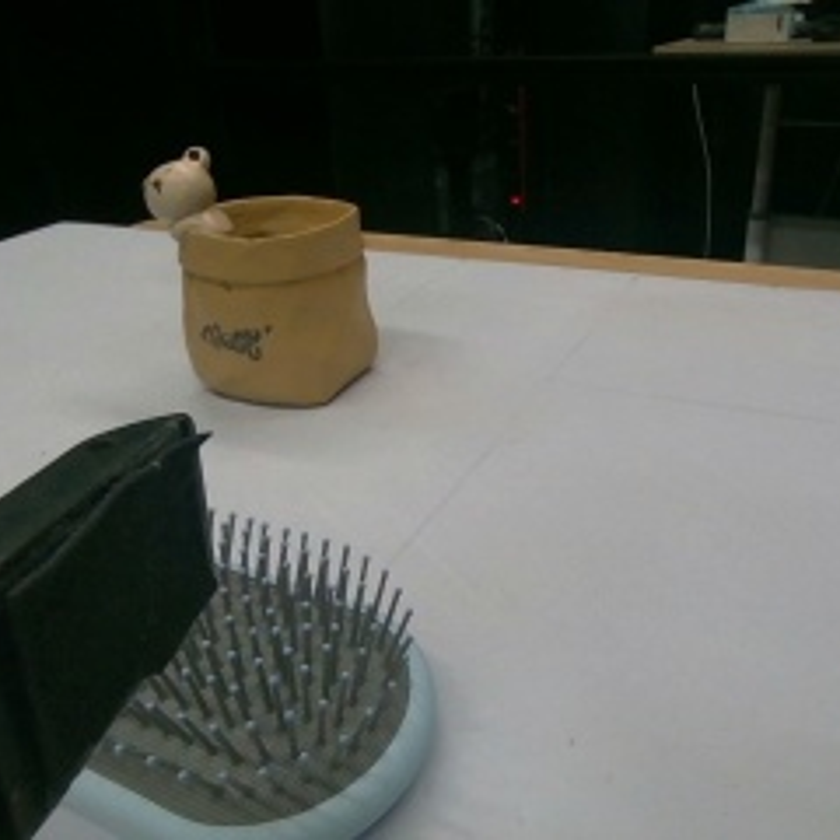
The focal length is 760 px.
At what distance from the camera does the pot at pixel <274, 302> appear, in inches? 12.1 inches.
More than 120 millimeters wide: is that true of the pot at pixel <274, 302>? No.
